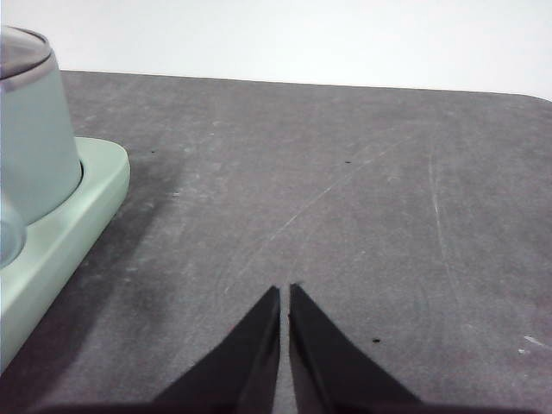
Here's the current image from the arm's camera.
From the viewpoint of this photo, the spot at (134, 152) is 0.445 m away.
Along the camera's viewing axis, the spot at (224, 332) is 0.248 m out.
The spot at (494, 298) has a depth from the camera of 0.282 m.
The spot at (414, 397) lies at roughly 0.069 m from the camera.
